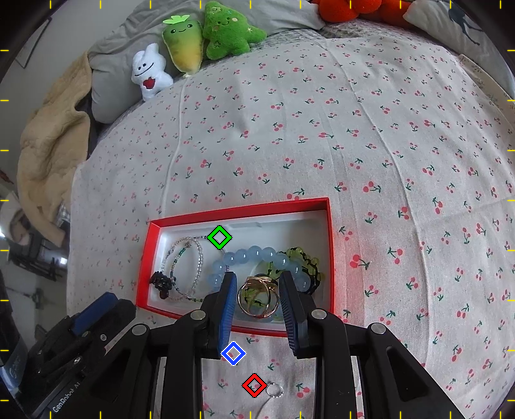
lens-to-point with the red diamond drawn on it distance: 14.5 centimeters
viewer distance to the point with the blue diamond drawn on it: 16.5 centimeters
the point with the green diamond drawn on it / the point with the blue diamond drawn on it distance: 11.5 centimeters
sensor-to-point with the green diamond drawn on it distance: 17.4 centimeters
